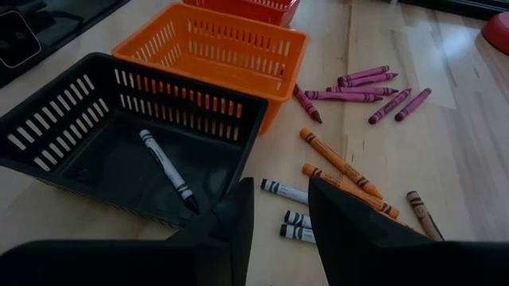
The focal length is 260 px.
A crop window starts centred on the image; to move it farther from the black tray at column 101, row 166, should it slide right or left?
Right
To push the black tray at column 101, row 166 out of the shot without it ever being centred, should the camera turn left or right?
Right
